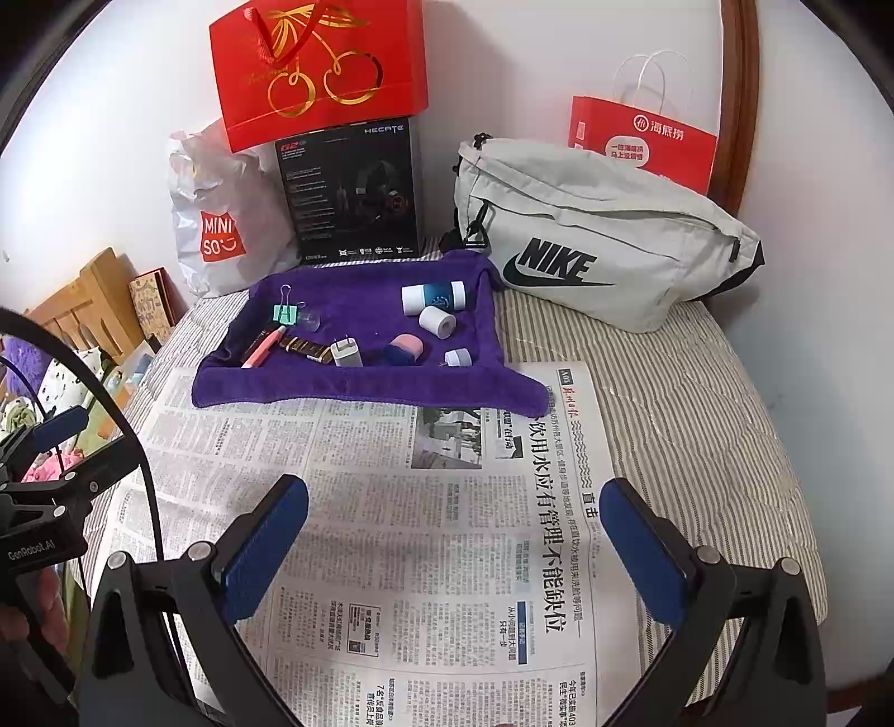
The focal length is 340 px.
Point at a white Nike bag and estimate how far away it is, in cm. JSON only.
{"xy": [591, 233], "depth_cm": 35.2}
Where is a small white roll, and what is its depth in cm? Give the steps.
Location: (436, 321)
Edge pixels: (421, 314), (453, 330)
Size in pixels = √((453 - 421)² + (330 - 314)²) = 36 px
True size ≈ 4.1 cm
Distance from the camera = focal length · true size / size in pixels = 340 · 4.1 / 36 = 38.7 cm
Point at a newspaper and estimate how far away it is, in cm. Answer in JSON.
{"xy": [451, 581], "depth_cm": 21.7}
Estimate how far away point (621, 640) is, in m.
0.17
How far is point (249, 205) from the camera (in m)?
0.40
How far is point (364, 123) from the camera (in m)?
0.37
